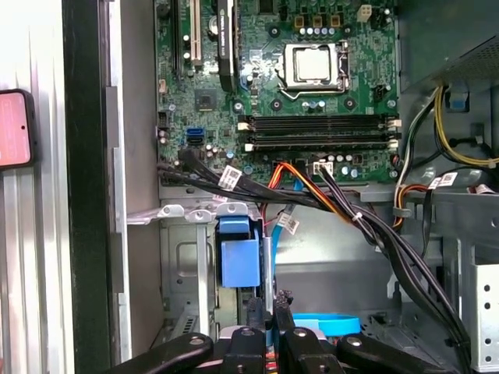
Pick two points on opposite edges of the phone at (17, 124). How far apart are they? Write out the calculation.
True size ≈ 7.9 cm
Edges: (17, 89), (17, 166)
Size in pixels = 166 − 89 = 77 px
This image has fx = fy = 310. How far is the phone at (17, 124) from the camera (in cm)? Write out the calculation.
Depth = focal length × true size ÷ size in pixels = 310 × 7.9 ÷ 77 = 31.8 cm
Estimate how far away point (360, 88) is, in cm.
31.5
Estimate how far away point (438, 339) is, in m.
0.26
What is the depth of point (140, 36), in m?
0.27
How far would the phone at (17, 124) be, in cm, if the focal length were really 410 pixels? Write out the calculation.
Depth = focal length × true size ÷ size in pixels = 410 × 7.9 ÷ 77 = 42.1 cm
